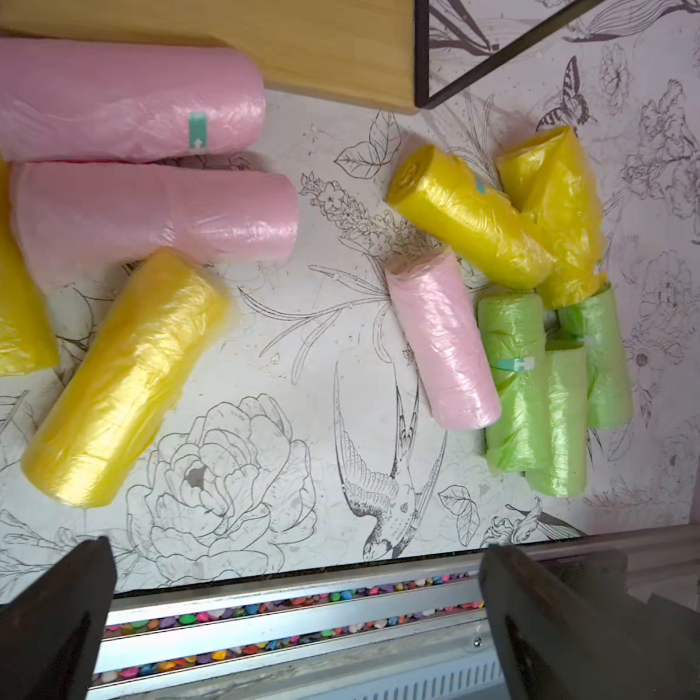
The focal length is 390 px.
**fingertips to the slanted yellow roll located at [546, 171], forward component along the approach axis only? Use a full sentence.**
The slanted yellow roll located at [546, 171] lies ahead of the gripper tips, along the gripper axis, by 0.276 meters.

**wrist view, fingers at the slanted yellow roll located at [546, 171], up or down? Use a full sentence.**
From the wrist cam's viewpoint, getting the tool on the slanted yellow roll located at [546, 171] means going up.

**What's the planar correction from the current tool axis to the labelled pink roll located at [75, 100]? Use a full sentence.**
It's 0.110 meters left and 0.101 meters up in the gripper's frame.

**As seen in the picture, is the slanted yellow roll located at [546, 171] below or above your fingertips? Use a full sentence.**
The slanted yellow roll located at [546, 171] appears above the fingertips in the picture.

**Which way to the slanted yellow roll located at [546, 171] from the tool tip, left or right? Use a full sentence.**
Relative to my fingers, the slanted yellow roll located at [546, 171] is on my right.

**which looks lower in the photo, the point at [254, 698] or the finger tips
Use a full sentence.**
In the photo, the point at [254, 698] appears lower than the finger tips.

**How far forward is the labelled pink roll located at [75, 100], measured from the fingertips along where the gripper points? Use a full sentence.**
To be level with the labelled pink roll located at [75, 100], the gripper must still advance 0.160 meters.

